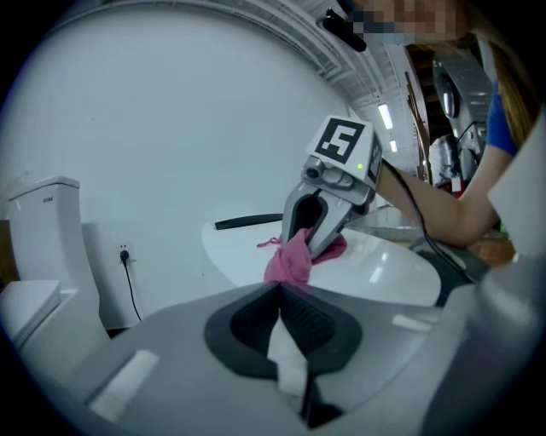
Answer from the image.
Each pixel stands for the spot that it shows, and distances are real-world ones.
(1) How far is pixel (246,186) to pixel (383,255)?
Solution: Best guess: 25.5 in.
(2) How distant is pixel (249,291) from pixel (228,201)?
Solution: Approximately 23.2 in.
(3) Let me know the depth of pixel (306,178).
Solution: About 7.1 in from the camera.
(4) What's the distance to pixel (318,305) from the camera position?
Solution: Maybe 2.5 in.
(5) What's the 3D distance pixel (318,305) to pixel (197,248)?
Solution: I'd say 23.8 in.
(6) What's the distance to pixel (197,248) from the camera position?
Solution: About 20.8 in.
